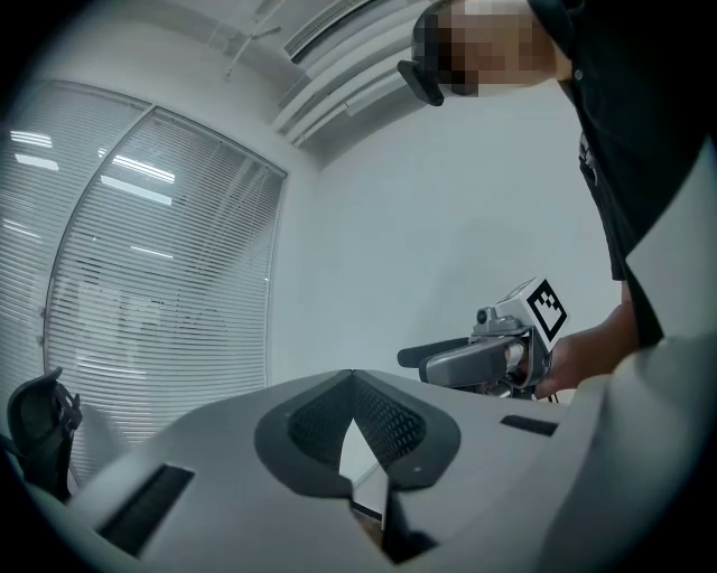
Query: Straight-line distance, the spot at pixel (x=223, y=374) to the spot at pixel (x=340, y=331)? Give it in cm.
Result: 65.1 centimeters
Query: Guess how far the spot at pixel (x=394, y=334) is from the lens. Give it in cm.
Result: 75.9 centimeters
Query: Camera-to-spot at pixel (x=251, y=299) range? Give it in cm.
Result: 84.7 centimeters
